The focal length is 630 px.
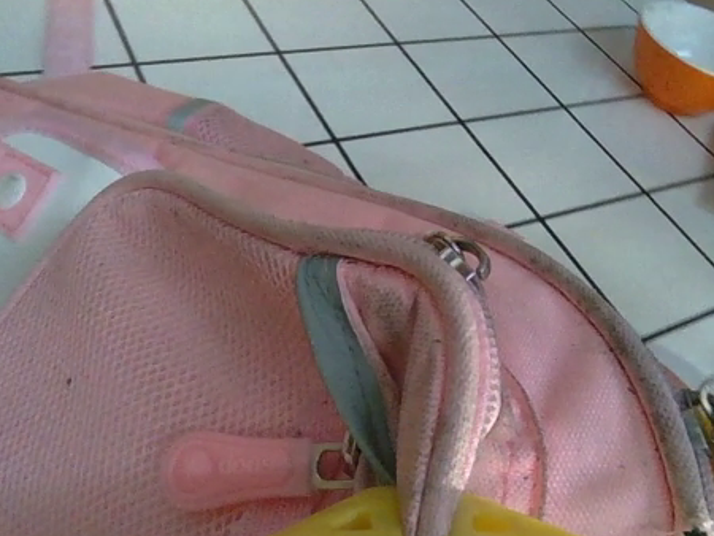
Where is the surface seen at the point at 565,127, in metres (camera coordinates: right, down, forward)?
(0.159, -0.107, 0.474)

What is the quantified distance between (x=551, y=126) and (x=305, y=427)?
0.407 m

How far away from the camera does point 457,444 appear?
3.21 inches

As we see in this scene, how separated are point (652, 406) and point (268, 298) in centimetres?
7.9

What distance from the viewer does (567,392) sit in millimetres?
114

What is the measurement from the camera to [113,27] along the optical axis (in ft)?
1.466

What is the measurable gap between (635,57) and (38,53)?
44.9 centimetres

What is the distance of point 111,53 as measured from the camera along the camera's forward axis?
0.428 metres

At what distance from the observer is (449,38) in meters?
0.526

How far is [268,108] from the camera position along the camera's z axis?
42.0 cm

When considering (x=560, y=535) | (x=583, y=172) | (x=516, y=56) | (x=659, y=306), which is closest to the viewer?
(x=560, y=535)

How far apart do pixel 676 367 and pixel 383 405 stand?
294 millimetres

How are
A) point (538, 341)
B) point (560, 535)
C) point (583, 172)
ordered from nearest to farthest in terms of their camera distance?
1. point (560, 535)
2. point (538, 341)
3. point (583, 172)

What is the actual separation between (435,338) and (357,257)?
0.087 ft

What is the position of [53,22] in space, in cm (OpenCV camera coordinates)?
(-20.2, -16.3, 43.8)

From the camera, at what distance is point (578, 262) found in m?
0.379

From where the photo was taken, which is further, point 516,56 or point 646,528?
point 516,56

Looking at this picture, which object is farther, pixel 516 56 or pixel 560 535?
pixel 516 56

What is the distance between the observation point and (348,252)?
4.60 inches

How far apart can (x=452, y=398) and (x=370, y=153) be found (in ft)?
1.107

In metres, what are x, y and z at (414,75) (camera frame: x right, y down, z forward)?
(0.044, -0.146, 0.480)

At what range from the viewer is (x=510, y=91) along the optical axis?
1.616 feet
